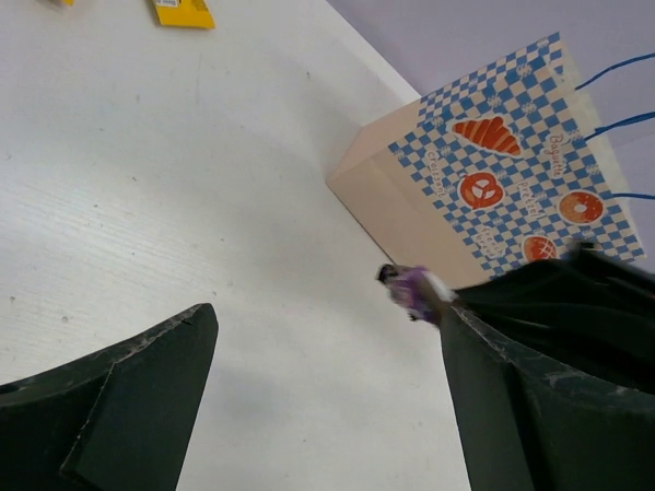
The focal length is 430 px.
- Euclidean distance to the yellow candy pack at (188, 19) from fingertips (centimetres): 42.9
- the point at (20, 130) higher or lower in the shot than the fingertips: higher
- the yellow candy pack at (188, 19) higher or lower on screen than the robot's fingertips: higher
